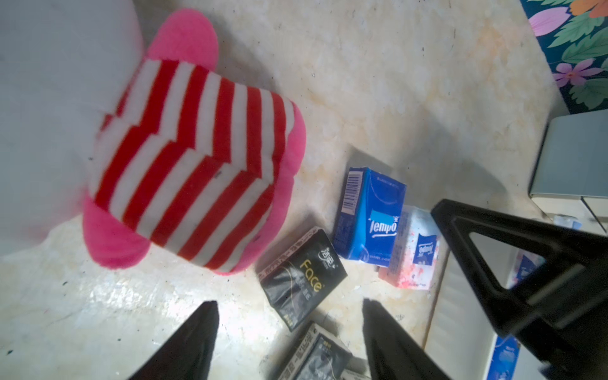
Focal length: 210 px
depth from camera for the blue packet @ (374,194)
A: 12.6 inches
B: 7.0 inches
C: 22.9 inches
B
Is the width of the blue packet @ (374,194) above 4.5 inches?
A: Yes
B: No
B
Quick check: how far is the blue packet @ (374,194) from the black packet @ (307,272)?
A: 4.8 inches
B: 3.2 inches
B
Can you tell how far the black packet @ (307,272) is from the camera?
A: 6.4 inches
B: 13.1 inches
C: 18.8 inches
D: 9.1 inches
A
